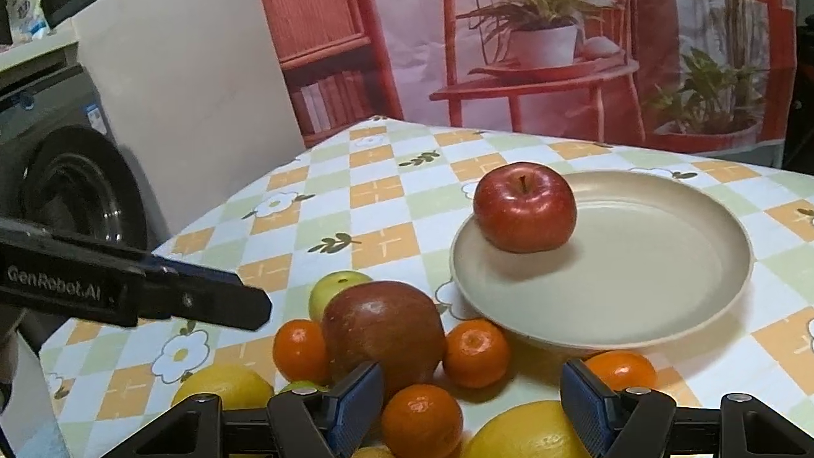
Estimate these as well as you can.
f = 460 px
Q1. Suppose the robot spins its wrist half a turn around the camera's viewing axis. Would the large dull-red apple seen at x=385, y=324 then appear left or right of the bright red apple seen at x=525, y=207?
A) left
B) right
A1. B

Q2. If the image were mistakenly rotated 180 degrees, which side of centre would the beige plate seen at x=666, y=262 land on, left or right?
A) right
B) left
A2. B

Q3. Pushing the bright red apple seen at x=525, y=207 in a straight line until it touches the large dull-red apple seen at x=385, y=324: which way does the bright red apple seen at x=525, y=207 travel in the camera's view, right or left?
A) right
B) left
A3. B

